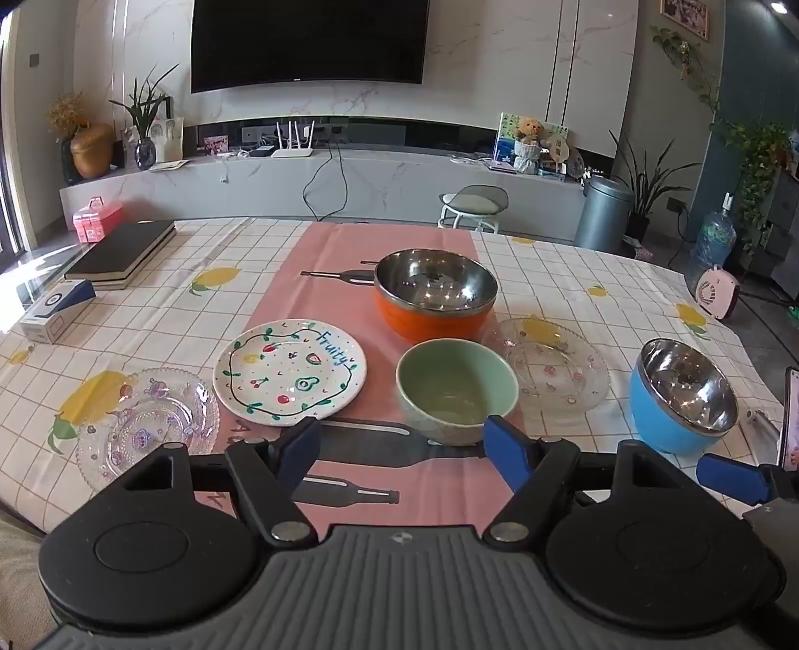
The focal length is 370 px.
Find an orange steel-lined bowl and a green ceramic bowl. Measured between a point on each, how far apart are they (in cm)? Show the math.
Orange steel-lined bowl: at (435, 293), depth: about 39.5 cm
Green ceramic bowl: at (458, 388), depth: about 32.3 cm
Offset across the image: about 9.1 cm
Depth offset = 39.5 - 32.3 = 7.2 cm
Straight-line distance = sqrt(offset across the image^2 + depth offset^2) = sqrt(9.1^2 + 7.2^2) = 11.6 cm
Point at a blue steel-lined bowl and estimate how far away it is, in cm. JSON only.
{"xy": [682, 395], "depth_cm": 29.4}
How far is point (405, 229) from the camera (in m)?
0.642
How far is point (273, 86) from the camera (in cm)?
151.6
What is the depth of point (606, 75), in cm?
143.3
